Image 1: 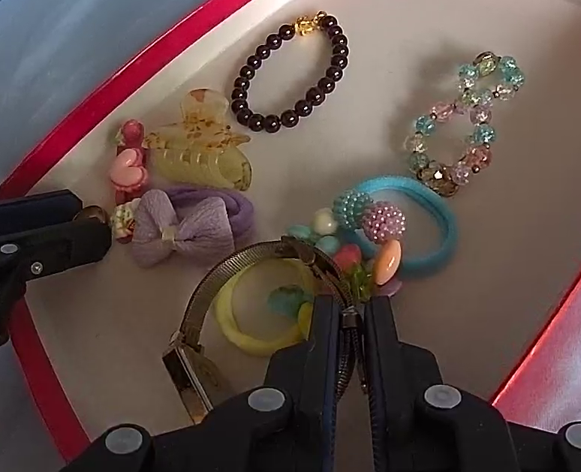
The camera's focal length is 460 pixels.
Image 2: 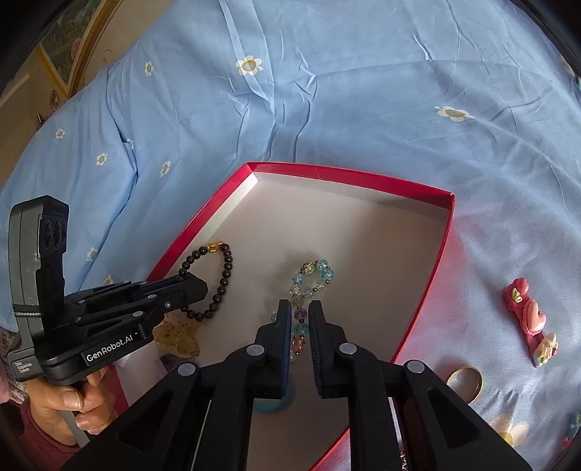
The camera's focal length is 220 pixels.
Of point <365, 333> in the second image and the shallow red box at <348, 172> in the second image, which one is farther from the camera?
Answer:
the shallow red box at <348, 172> in the second image
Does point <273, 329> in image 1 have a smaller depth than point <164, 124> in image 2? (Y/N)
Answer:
Y
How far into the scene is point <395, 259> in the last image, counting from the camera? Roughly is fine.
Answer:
about 0.13 meters
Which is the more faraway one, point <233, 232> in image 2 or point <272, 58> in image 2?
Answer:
point <272, 58> in image 2
